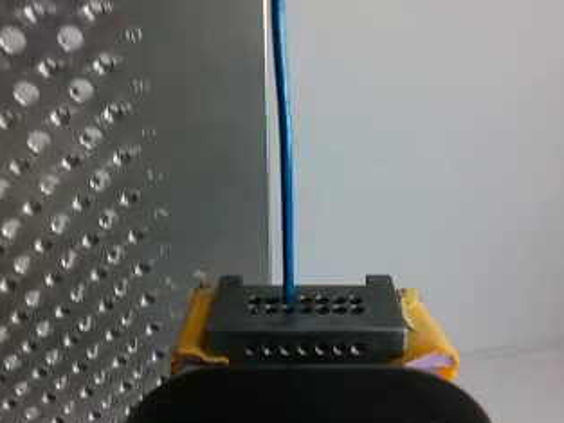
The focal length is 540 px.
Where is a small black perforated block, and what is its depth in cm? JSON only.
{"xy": [343, 324], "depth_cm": 11.0}
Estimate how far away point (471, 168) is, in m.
1.077
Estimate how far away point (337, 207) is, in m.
1.063
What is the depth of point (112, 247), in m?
0.251
